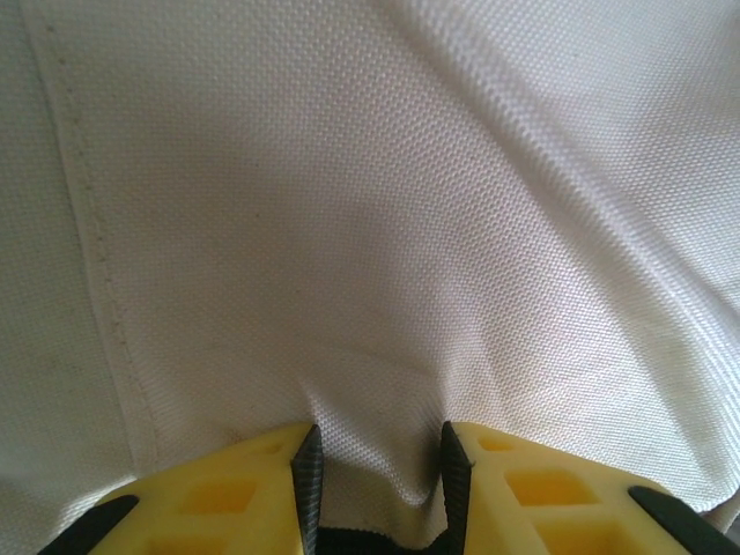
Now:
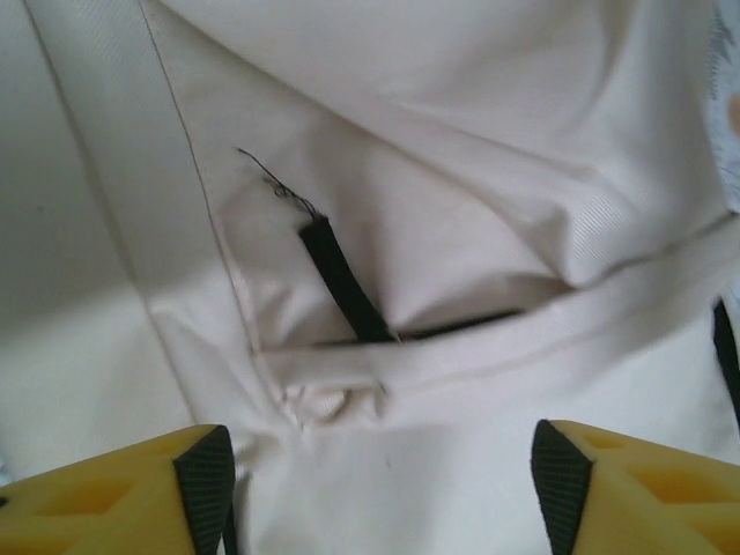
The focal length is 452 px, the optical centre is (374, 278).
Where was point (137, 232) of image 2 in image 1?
out of view
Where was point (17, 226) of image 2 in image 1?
out of view
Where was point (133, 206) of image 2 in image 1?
out of view
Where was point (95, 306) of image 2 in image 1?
out of view
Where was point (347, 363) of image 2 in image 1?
out of view
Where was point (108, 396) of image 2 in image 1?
out of view
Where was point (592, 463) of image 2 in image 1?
on the gripper
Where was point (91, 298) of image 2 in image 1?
out of view
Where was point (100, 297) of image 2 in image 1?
out of view
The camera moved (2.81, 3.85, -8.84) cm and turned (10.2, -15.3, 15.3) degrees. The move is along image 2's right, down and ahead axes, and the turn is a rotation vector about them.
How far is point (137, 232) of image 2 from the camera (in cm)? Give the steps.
Match in image 1: out of view, so can't triangulate
Estimated depth ≈ 14.7 cm
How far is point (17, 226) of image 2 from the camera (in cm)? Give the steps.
Match in image 1: out of view, so can't triangulate
Estimated depth ≈ 13.4 cm
